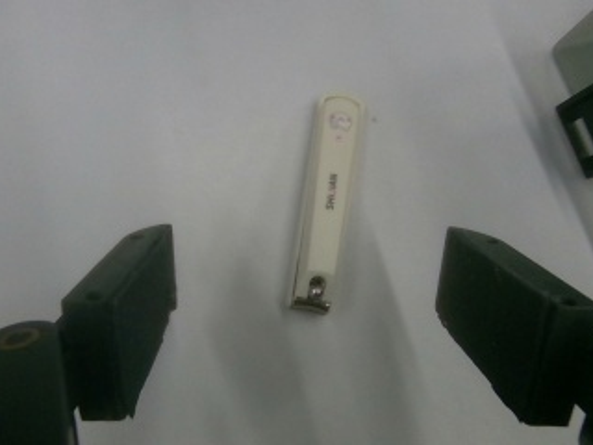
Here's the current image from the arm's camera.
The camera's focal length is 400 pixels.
Give me the depth of the white table sheet at pixel (108, 121). 12.6 cm
Given point (136, 227) and point (469, 32), return the one farther from the camera. point (469, 32)
What's the camera's distance to point (551, 219)? 13.8 cm
